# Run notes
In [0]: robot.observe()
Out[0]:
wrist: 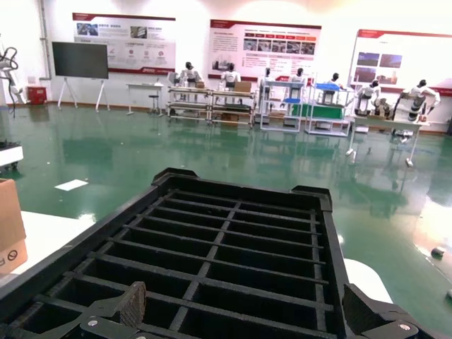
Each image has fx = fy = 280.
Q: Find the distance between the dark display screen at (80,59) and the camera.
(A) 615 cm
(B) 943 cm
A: A
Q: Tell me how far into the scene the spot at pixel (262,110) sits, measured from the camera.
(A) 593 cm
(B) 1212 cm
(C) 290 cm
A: A
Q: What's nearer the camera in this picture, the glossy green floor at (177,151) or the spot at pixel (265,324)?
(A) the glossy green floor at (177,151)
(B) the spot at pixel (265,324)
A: B
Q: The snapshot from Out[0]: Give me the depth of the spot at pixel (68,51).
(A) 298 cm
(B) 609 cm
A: B
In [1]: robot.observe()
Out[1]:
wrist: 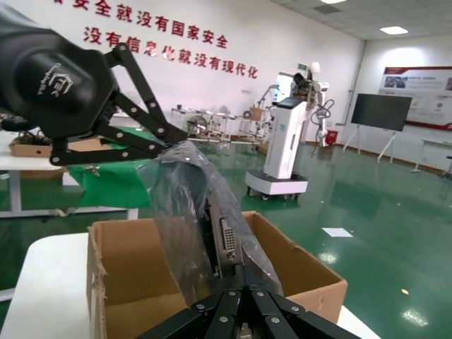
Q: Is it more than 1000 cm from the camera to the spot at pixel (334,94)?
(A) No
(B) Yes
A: A
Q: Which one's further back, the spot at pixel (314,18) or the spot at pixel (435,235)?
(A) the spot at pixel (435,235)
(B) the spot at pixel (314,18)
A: B
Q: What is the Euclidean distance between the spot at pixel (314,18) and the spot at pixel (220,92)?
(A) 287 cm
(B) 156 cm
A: A
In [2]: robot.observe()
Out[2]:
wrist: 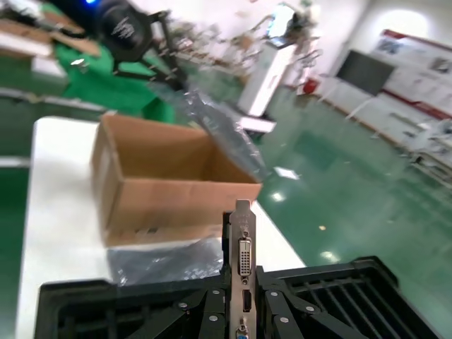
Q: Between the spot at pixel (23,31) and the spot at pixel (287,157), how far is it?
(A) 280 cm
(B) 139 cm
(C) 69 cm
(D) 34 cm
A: A
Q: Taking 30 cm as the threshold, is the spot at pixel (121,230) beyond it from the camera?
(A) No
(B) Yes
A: B
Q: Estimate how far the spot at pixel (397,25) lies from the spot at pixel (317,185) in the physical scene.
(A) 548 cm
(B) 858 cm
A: A
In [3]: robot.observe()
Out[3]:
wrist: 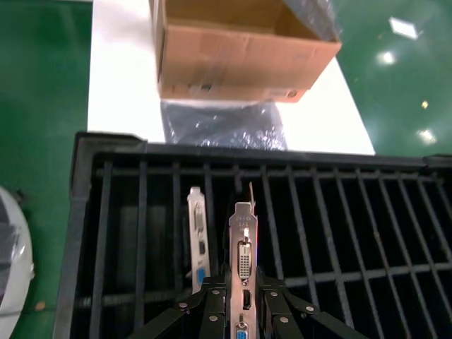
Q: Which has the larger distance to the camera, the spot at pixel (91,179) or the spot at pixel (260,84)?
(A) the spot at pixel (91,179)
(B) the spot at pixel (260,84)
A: B
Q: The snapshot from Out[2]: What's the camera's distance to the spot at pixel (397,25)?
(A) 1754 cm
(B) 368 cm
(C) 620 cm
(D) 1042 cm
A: C
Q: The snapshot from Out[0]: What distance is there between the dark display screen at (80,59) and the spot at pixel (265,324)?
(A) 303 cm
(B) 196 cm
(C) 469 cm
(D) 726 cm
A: D
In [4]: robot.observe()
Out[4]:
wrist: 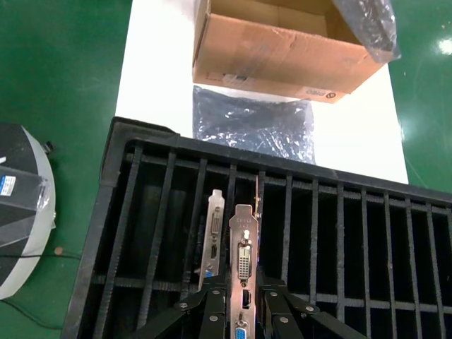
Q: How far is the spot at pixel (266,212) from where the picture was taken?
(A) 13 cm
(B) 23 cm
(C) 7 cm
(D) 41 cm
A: D
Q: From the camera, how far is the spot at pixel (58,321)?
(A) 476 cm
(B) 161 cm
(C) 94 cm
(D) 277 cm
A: C
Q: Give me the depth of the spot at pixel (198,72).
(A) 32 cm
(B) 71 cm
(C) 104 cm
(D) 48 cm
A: D
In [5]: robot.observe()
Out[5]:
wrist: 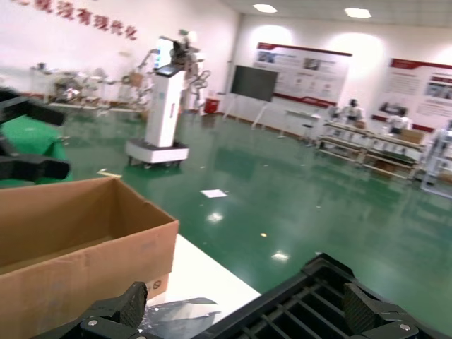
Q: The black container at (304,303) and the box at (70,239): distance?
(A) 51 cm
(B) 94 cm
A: A
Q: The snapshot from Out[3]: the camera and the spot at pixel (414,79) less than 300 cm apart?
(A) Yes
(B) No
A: A
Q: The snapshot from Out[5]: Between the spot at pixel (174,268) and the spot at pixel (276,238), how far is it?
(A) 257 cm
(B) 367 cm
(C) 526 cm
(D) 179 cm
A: D
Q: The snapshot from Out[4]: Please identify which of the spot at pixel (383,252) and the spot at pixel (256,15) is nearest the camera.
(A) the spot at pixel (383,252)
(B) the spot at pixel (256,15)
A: A
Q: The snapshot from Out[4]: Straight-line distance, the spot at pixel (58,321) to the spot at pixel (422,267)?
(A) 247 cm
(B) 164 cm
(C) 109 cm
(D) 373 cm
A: C
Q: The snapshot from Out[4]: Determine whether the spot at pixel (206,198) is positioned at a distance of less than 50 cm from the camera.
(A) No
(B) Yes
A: B
